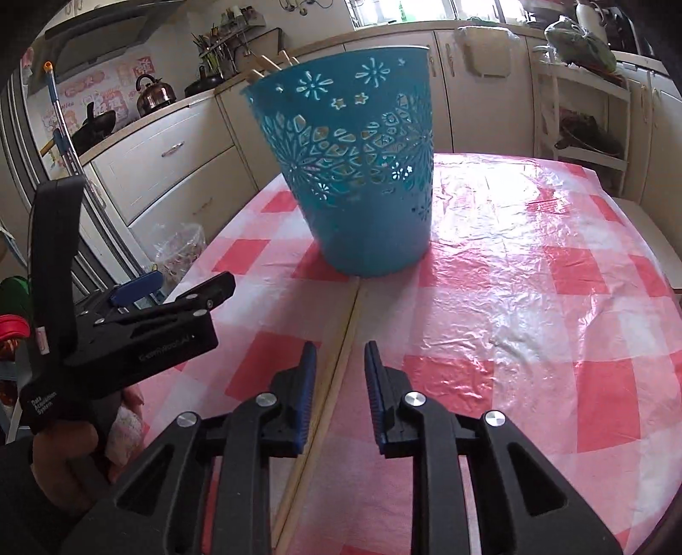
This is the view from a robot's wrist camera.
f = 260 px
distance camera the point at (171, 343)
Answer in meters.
0.100 meters
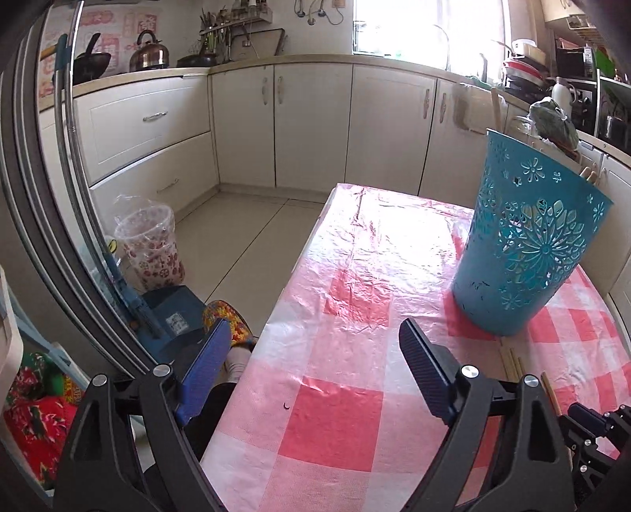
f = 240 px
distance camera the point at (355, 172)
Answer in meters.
1.123 meters
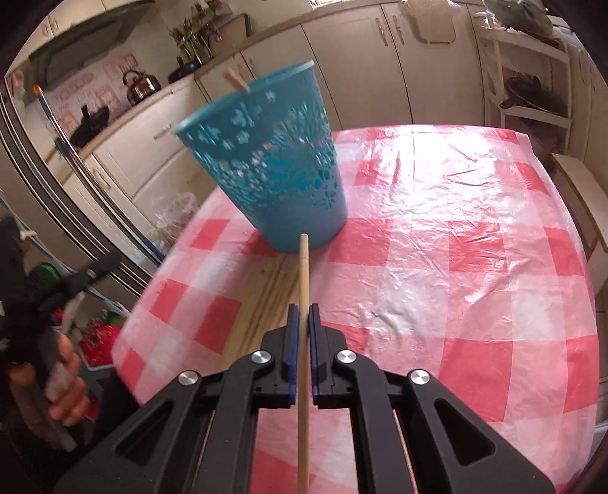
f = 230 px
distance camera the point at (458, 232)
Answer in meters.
0.178 meters
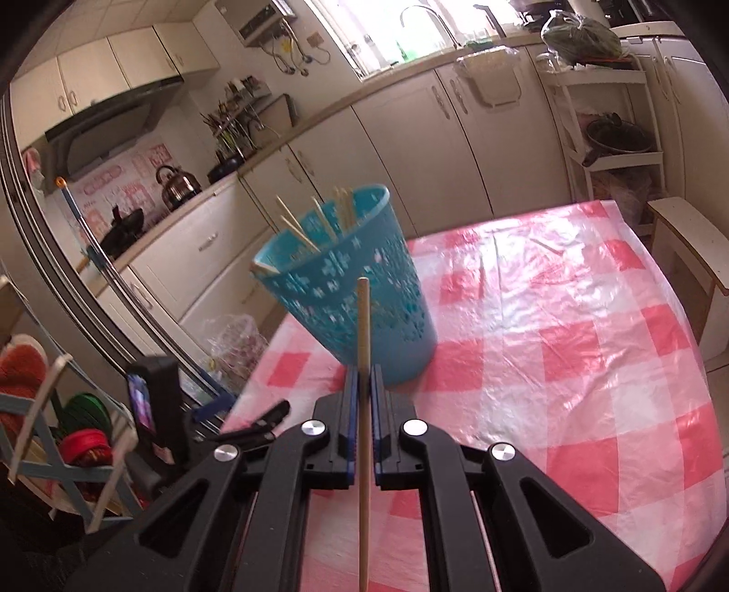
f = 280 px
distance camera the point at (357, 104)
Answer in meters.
0.918 meters
